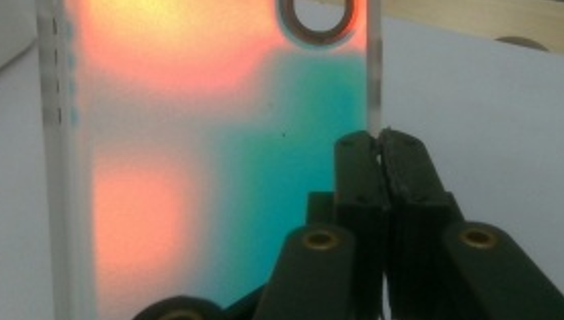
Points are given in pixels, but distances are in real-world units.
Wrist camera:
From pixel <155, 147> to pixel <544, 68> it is 0.261 m.
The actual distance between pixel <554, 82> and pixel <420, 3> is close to 0.139 m.
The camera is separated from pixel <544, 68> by 0.264 m.
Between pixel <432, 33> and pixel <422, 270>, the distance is 0.266 m.
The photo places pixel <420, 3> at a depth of 0.353 m.
